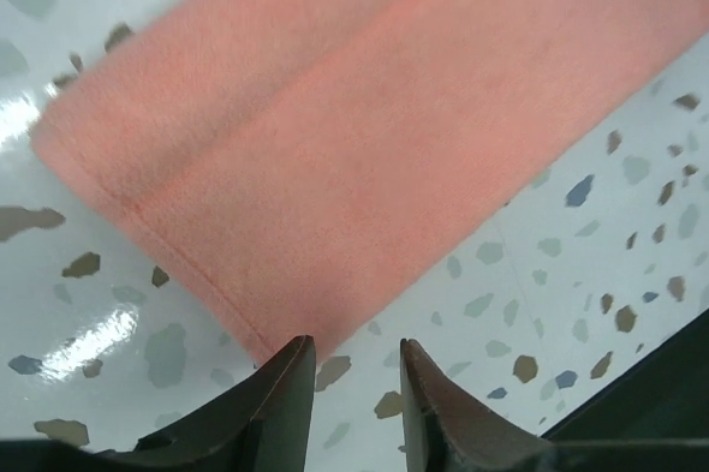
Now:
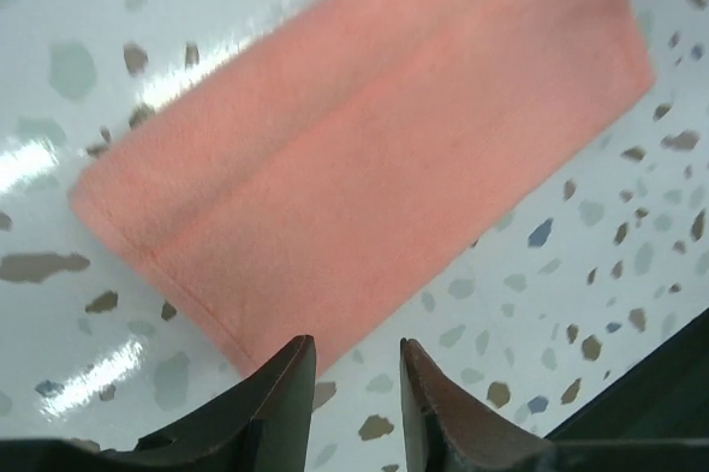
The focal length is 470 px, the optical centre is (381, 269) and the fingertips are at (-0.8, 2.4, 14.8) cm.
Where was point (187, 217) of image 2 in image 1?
[178, 163]
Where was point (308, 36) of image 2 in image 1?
out of view
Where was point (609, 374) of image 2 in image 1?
[643, 346]
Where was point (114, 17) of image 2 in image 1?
out of view
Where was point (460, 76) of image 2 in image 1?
out of view
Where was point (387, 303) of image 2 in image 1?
[411, 269]
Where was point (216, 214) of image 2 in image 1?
[214, 160]
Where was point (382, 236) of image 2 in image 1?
[407, 190]
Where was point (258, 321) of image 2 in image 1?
[264, 288]
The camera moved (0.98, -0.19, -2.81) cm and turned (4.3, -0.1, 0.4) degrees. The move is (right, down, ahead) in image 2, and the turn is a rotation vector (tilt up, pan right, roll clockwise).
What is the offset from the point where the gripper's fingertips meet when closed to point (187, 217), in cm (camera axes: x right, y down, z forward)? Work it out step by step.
Same point in image 1: (178, 163)
Lens distortion: small
Without the rotation = (178, 163) rotated by (-4.3, 0.1, -0.4) degrees = (181, 201)
Shift in y = 201 − 217 = -16 px
Pixels from centre = 201 − 269 = -68 px
Depth = (focal length × move down − pixels from centre × move ahead) ÷ shift = (470 × (-0.19) − (-68) × (-2.81)) ÷ (-16) = (-89.3 − 191.08) ÷ (-16) = -280.38 ÷ (-16) = 17.5 cm
Right of the camera = (x − centre x) × depth ÷ focal length = (187 − 381) × 17.5 ÷ 470 = -7.2 cm
Down from the camera = (y − centre y) × depth ÷ focal length = (217 − 269) × 17.5 ÷ 470 = -1.9 cm
Offset = (right, down, depth) − fingertips = (-7.2, -1.9, 17.5) − (-0.8, 2.4, 14.8) = (-6.4, -4.3, 2.7) cm
Between the fingers? no
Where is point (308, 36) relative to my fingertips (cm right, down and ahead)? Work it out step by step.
Same point in image 1: out of view, so can't triangulate
Depth by eye ≈ 17.6 cm
Right of the camera = (x − centre x) × depth ÷ focal length = (308 − 381) × 17.6 ÷ 470 = -2.7 cm
Down from the camera = (y − centre y) × depth ÷ focal length = (36 − 269) × 17.6 ÷ 470 = -8.7 cm
Offset = (right, down, depth) − fingertips = (-2.7, -8.7, 17.6) − (-0.8, 2.4, 14.8) = (-1.9, -11.1, 2.8) cm
Between the fingers? no
